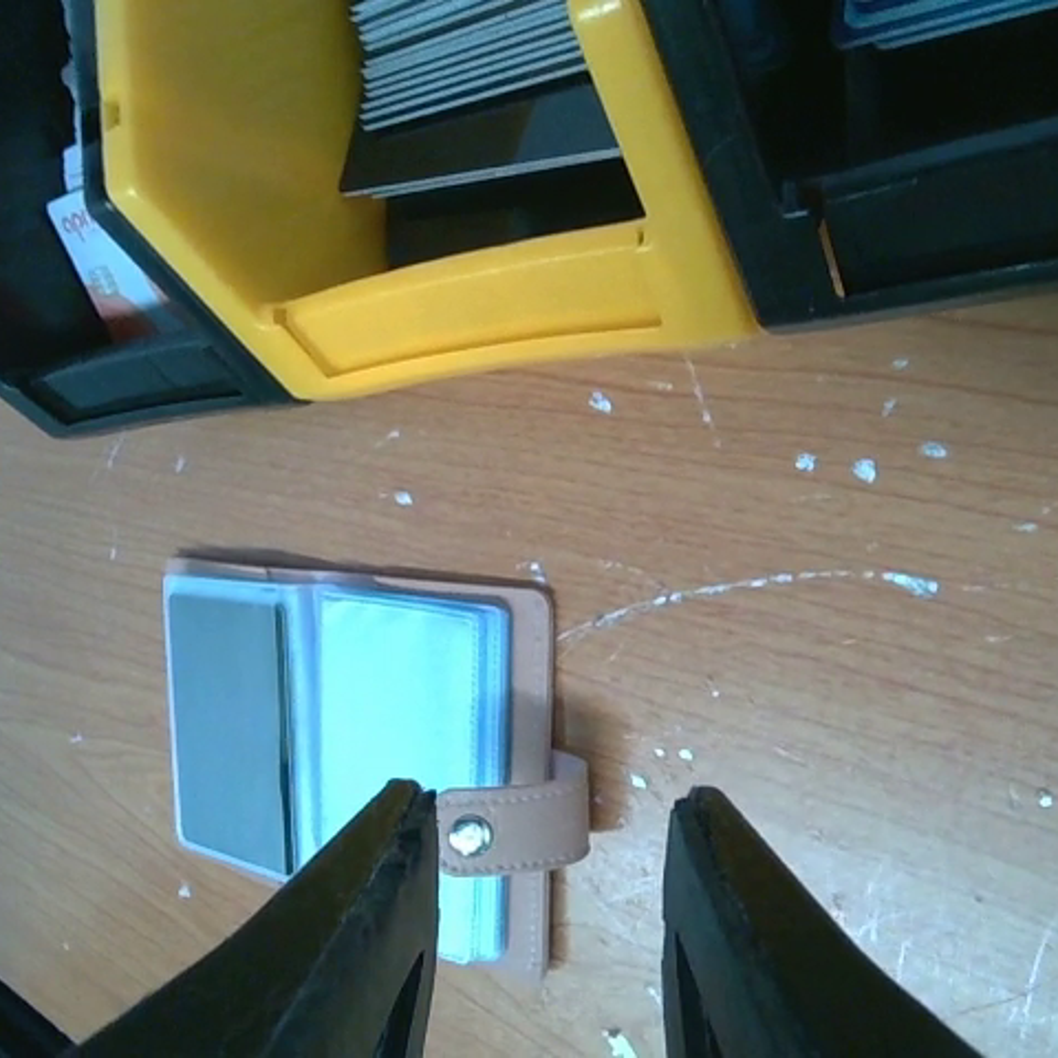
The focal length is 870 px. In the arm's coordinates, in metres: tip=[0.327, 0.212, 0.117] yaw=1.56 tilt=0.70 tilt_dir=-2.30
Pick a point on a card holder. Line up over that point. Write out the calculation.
Card holder: pixel (272, 770)
Where the gripper would land: (830, 655)
Gap right in the picture ~ -0.166 m
Gap up in the picture ~ -0.050 m
Picture right, in the arm's axes = (cos(yaw), sin(yaw)) = (cos(1.56), sin(1.56)) = (0.011, 1.000)
Picture up, in the arm's axes = (-sin(yaw), cos(yaw)) = (-1.000, 0.011)
Move = gap right * picture right + gap up * picture up = -0.166 * (0.011, 1.000) + (-0.050) * (-1.000, 0.011) = (0.048, -0.167) m
Goal = tip + move = (0.327, 0.212) + (0.048, -0.167) = (0.375, 0.045) m
Length of the move = sqrt(0.048**2 + (-0.167)**2) = 0.174 m
Lined up already (within 0.02 m)? 0.174 >= 0.02, so no
